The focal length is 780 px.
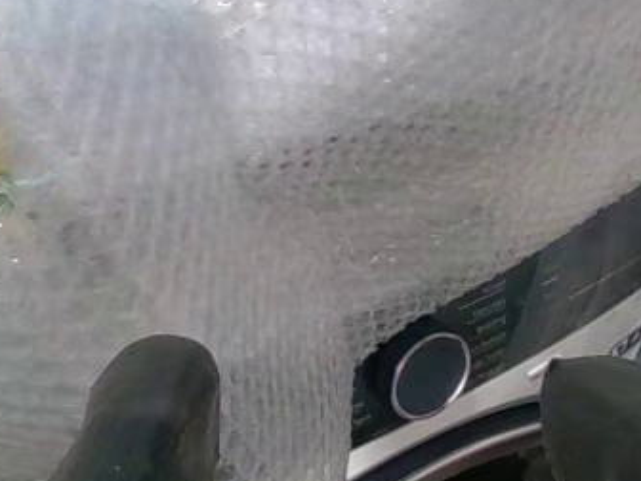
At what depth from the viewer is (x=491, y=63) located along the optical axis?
25.4cm

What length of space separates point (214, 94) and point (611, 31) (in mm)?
157

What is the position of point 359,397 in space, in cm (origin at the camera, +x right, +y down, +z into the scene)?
(2.0, 8.1, 39.4)

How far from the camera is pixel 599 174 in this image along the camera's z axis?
1.138 ft

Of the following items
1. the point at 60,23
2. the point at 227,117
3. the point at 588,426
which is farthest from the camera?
the point at 227,117

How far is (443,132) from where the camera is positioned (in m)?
0.27

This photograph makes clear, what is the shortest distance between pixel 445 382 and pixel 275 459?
175 mm

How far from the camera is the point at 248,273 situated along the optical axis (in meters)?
0.24

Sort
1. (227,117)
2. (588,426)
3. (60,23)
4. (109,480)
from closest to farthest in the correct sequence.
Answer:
(109,480), (588,426), (60,23), (227,117)

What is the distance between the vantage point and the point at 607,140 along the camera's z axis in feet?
1.07

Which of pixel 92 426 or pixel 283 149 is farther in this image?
pixel 283 149

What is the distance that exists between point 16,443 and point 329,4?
0.14 meters

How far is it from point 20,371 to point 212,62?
0.09m

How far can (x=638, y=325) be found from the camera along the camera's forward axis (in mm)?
519

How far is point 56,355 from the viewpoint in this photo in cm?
17.7

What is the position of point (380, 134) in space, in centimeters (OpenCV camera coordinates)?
(1.9, -3.3, 25.1)

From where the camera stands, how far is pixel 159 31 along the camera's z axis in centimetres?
17.6

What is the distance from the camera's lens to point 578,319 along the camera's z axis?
0.47 metres

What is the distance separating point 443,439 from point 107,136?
1.132 feet

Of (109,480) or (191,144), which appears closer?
(109,480)

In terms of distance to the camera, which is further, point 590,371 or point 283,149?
point 283,149

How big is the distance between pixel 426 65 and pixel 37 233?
4.99 inches

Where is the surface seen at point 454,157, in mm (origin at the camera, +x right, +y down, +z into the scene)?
(49, -30, 283)
